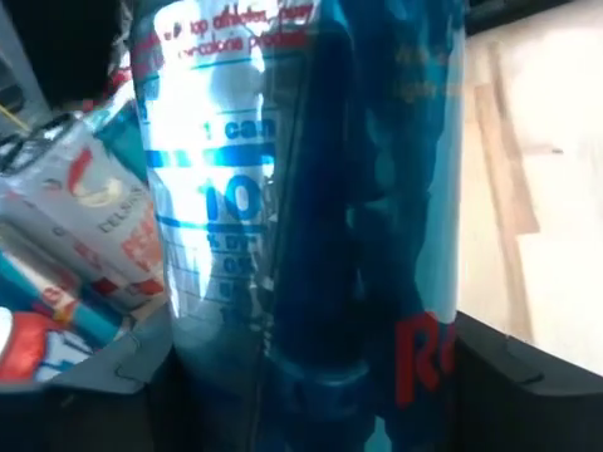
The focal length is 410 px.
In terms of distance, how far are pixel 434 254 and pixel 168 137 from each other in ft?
0.143

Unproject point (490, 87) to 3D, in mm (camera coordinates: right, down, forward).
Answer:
(177, -131, 398)

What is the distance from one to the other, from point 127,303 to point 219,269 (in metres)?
0.291

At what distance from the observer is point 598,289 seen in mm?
246

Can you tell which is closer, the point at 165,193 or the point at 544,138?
the point at 165,193

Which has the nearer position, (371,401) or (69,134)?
(371,401)

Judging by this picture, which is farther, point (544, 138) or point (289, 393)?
point (544, 138)

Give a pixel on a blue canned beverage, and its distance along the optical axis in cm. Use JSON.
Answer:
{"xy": [300, 226], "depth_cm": 5.6}

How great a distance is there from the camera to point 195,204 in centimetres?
6.0

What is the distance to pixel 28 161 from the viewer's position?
0.218 metres

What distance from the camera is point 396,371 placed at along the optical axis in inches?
2.43

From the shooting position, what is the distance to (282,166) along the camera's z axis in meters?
0.055

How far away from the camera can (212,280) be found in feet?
0.200

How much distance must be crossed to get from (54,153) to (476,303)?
27.0 centimetres

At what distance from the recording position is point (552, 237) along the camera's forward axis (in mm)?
277

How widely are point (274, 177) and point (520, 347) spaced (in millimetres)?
52

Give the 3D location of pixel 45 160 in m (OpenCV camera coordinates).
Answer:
(-0.141, -0.037, 0.213)

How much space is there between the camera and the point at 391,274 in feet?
0.195
